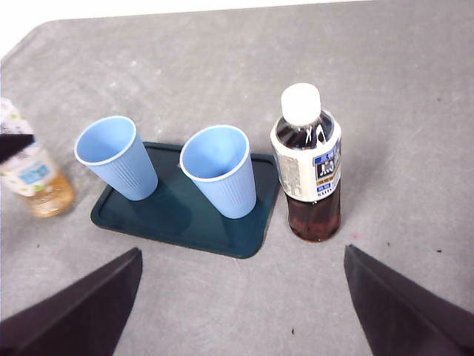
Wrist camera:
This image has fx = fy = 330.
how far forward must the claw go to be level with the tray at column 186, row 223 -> Approx. 0.302m.
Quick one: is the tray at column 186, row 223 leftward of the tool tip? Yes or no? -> yes
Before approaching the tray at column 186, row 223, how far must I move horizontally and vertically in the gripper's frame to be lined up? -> Left 0.078m / down 0.155m.
